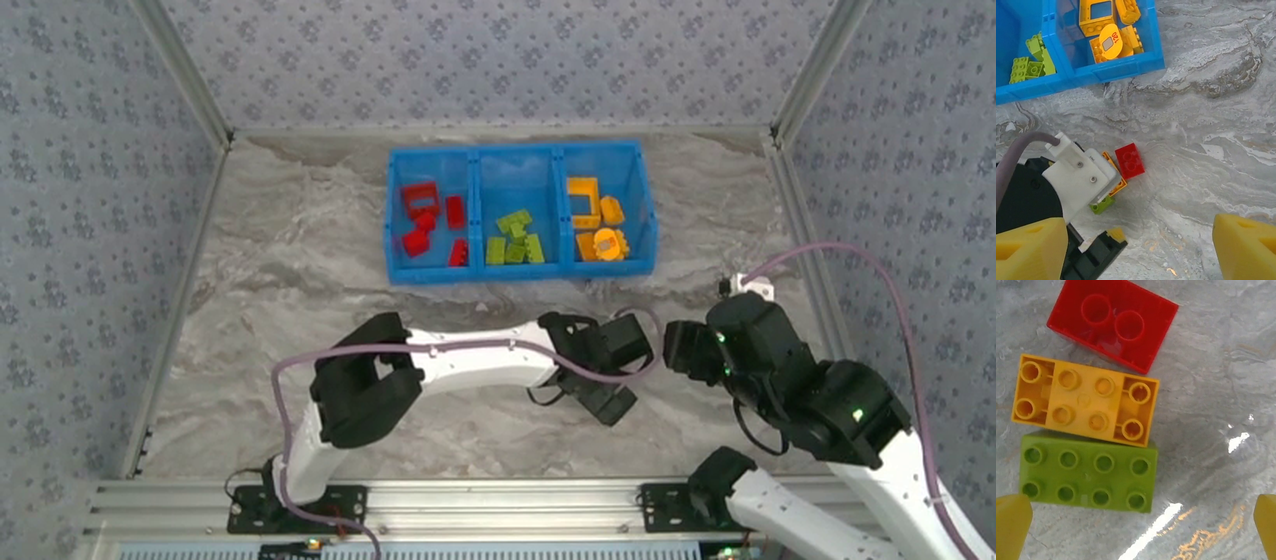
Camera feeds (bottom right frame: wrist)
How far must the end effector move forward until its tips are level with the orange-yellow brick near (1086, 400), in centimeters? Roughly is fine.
3 centimeters.
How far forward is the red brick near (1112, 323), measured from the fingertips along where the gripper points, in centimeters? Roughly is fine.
4 centimeters.
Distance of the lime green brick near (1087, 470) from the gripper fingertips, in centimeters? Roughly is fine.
3 centimeters.
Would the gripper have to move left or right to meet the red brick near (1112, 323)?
Left.
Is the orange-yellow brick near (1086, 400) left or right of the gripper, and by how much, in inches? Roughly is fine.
Left by 1 inch.
